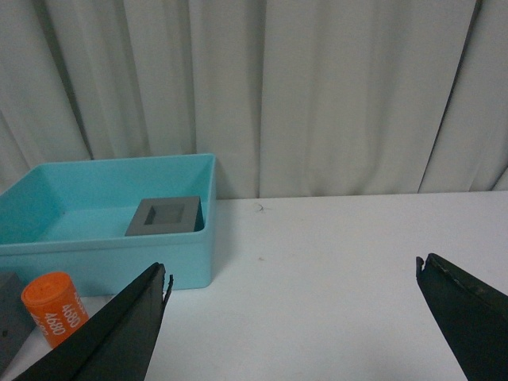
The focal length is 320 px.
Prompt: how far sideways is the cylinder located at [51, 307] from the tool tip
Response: left 21.5 centimeters

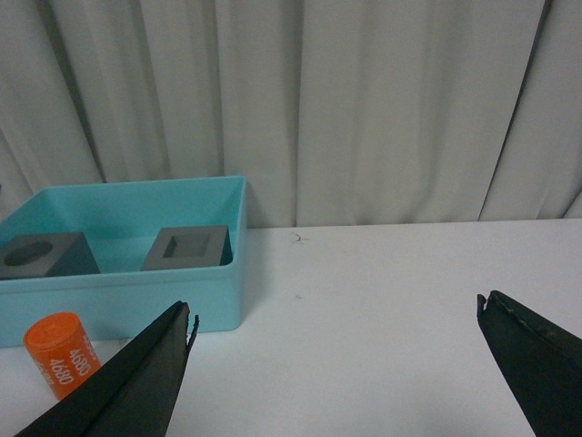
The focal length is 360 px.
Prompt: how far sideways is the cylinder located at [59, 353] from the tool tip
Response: left 21.5 centimeters

